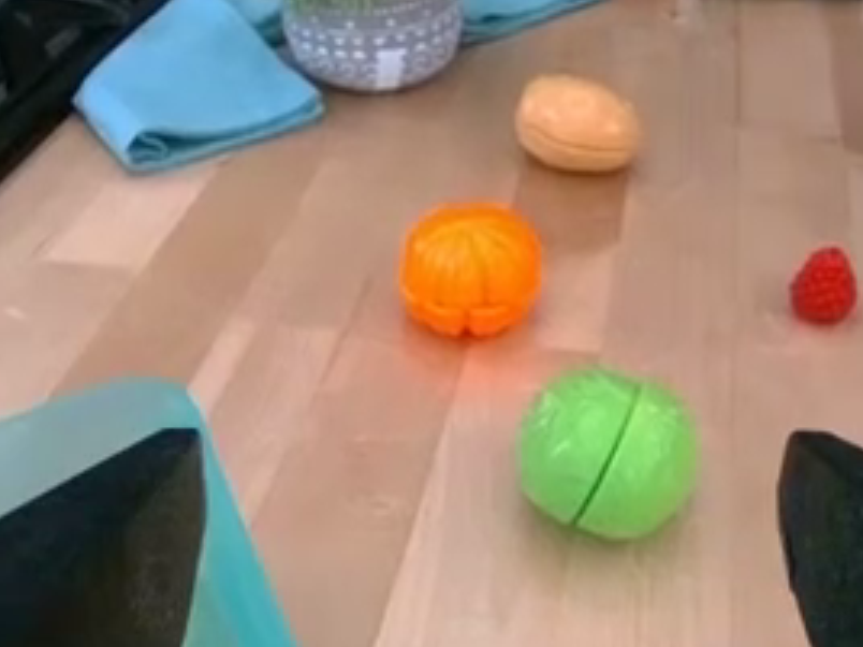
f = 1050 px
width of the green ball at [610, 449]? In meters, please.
I'd say 0.049 meters.

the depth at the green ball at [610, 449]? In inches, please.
That's 11.2 inches.

